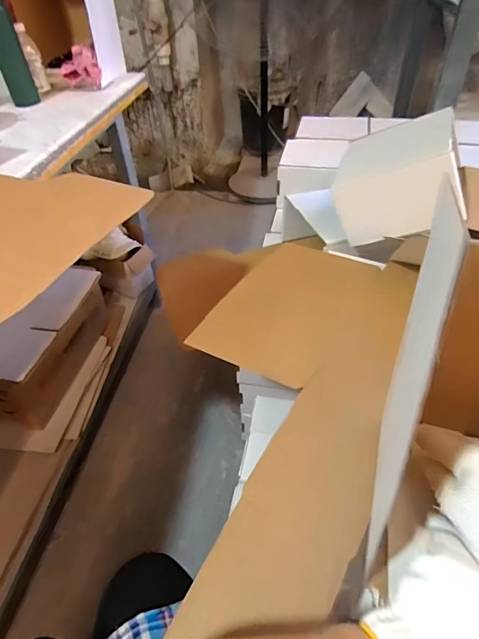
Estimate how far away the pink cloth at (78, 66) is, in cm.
102.4
